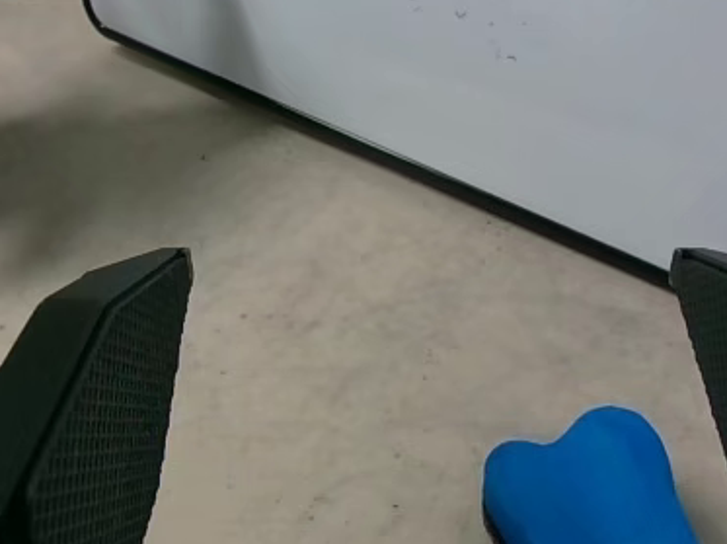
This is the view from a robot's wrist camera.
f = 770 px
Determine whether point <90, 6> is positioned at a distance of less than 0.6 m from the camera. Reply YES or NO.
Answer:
YES
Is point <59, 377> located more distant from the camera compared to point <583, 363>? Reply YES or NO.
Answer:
NO
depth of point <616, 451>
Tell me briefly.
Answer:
In camera coordinates, point <616, 451> has a depth of 0.156 m.
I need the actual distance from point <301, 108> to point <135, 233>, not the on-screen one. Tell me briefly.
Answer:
The distance separating point <301, 108> and point <135, 233> is roughly 0.071 m.
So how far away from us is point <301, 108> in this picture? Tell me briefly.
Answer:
Along the camera's viewing axis, point <301, 108> is 0.257 m out.
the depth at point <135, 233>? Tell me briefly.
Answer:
The z-distance from the camera to point <135, 233> is 0.227 m.
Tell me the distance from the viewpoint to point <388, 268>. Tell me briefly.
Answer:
Looking through the camera, point <388, 268> is about 0.218 m away.
